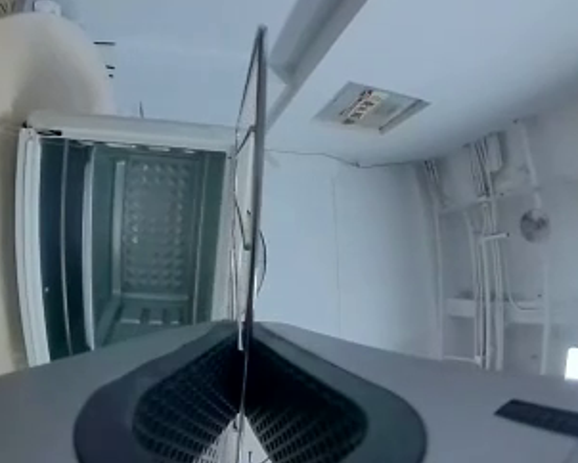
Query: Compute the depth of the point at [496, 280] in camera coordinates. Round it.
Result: Roughly 204 centimeters.
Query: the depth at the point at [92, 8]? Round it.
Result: 77 centimeters.
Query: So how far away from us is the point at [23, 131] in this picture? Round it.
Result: It's about 20 centimeters away.
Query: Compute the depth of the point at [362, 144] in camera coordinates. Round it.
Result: About 207 centimeters.
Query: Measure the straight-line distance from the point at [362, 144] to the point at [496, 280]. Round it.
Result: Estimated: 146 centimeters.
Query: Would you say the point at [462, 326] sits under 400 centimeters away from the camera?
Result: Yes
